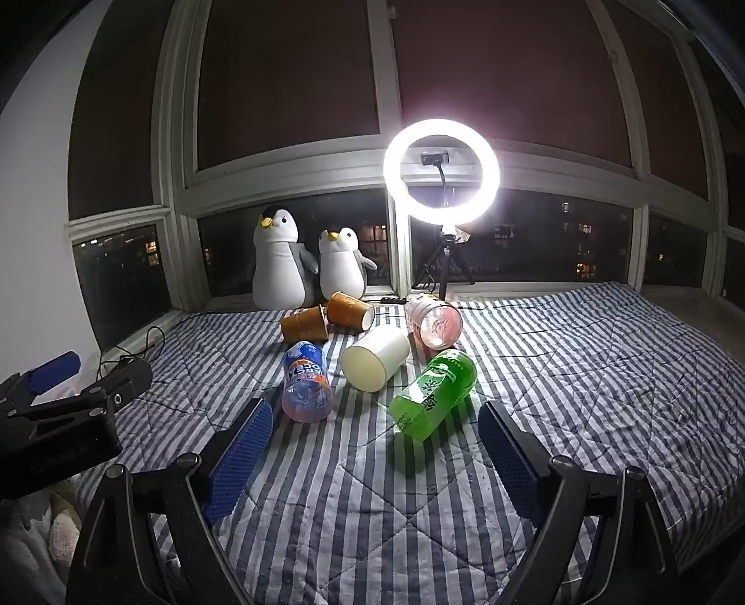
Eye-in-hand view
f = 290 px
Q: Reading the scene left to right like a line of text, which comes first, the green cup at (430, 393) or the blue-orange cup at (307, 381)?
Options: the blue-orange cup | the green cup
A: the blue-orange cup
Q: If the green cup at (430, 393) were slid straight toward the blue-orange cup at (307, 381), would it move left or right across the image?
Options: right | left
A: left
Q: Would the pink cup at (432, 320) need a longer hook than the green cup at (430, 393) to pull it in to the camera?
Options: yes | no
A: yes
